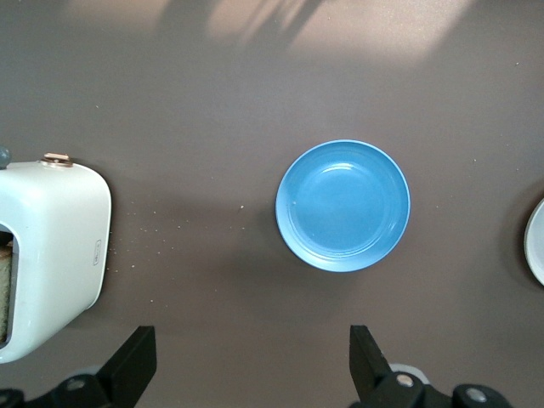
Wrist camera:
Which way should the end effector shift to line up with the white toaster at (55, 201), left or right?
Left.
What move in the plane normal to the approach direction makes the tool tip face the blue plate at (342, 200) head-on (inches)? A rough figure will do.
About 4 inches to the right and 2 inches up.
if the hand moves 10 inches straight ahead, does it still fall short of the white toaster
No.
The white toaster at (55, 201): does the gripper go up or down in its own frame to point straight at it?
For pointing at the white toaster at (55, 201), the required vertical shift in the gripper's own frame is up.
